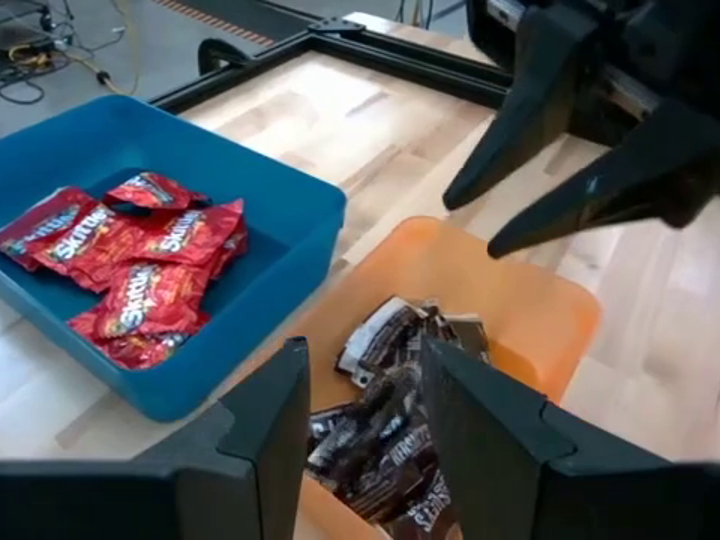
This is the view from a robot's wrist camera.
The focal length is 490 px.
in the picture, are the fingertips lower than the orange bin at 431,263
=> Yes
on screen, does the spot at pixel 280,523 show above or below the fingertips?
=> Below
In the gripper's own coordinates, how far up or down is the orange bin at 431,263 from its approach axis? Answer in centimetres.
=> Down 5.1 centimetres
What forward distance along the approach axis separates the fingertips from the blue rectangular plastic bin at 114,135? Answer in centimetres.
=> 35.5 centimetres
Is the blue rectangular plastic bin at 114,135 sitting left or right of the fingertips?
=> Left
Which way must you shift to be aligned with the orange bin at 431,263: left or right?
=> Right
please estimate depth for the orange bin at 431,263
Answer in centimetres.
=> 33.2 centimetres
